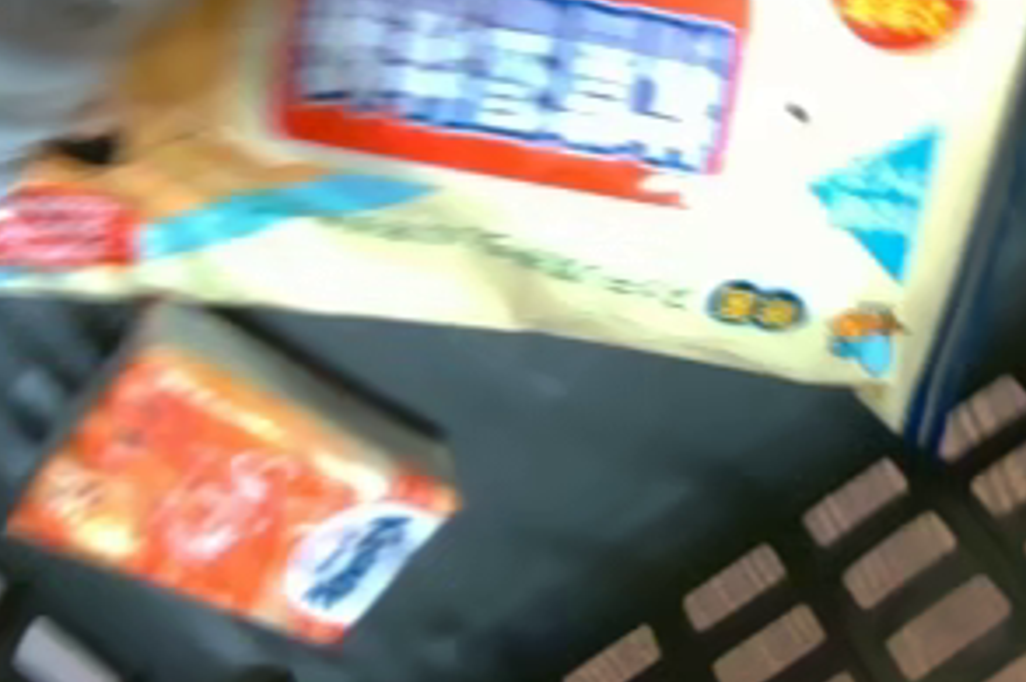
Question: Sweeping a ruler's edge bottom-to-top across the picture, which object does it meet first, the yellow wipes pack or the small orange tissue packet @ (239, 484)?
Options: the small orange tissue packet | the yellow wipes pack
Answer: the small orange tissue packet

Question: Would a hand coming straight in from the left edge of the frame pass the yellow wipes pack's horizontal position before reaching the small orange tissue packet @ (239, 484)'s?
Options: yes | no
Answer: no

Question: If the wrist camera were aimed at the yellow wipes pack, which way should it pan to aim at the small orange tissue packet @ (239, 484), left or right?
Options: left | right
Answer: left

